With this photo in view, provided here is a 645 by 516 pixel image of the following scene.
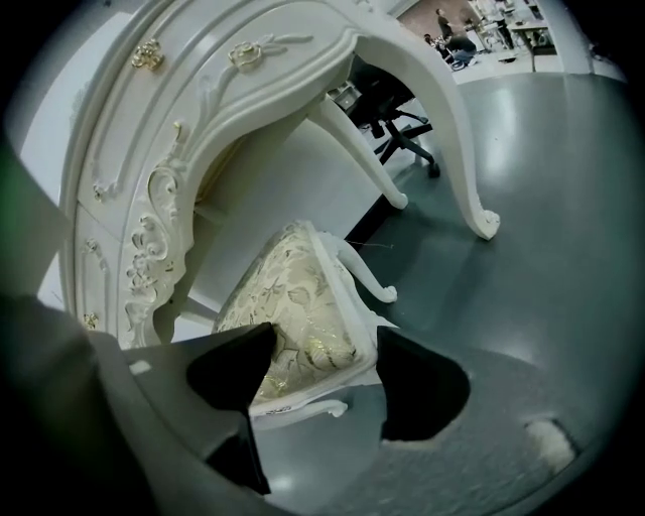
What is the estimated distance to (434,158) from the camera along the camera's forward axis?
625mm

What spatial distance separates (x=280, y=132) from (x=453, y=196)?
2.150 feet

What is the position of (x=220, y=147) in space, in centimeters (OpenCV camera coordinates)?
(-10.3, -10.4, 11.6)

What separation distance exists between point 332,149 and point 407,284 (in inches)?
21.86

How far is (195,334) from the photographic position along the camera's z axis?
0.538 metres

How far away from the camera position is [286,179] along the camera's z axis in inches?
20.15

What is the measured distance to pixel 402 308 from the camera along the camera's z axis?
43.8 centimetres

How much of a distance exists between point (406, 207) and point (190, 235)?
75.0cm

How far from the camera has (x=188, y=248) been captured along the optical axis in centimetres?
15.3

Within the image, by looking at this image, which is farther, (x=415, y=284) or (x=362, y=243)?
(x=362, y=243)

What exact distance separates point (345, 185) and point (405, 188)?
1.168 feet

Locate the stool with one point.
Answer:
[291,303]

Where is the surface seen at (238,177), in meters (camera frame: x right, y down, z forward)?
(-0.248, -0.217, 0.381)

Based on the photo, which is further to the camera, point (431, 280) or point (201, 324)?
point (201, 324)

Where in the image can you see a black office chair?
(398, 111)

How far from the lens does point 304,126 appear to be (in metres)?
0.443

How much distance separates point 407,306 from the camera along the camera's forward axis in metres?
0.429

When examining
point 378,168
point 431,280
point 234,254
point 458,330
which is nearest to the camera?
point 458,330

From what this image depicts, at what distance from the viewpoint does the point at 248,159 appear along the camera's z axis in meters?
0.367
